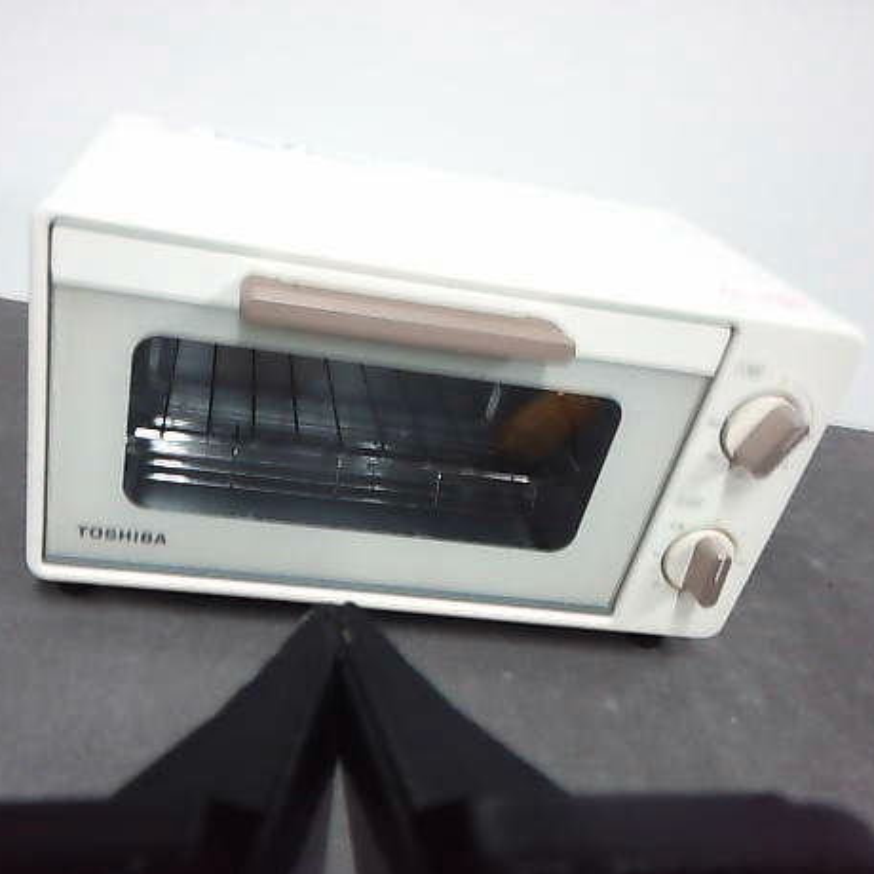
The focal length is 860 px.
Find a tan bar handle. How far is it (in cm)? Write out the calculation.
Location: (272, 303)
Edge pixels: (242, 297), (574, 347)
Size in the image = sqrt((574 - 242)^2 + (347 - 297)^2) = 336 px
True size ≈ 13.8 cm
Distance from the camera = focal length * true size / size in the image = 860 * 13.8 / 336 = 35.3 cm
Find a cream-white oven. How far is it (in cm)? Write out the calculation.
Location: (386, 352)
Edge pixels: (32, 344), (826, 415)
Size in the image = sqrt((826 - 32)^2 + (415 - 344)^2) = 797 px
True size ≈ 35.1 cm
Distance from the camera = focal length * true size / size in the image = 860 * 35.1 / 797 = 37.9 cm
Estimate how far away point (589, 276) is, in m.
0.380
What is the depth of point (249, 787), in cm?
8.0
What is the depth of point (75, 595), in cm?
44.5
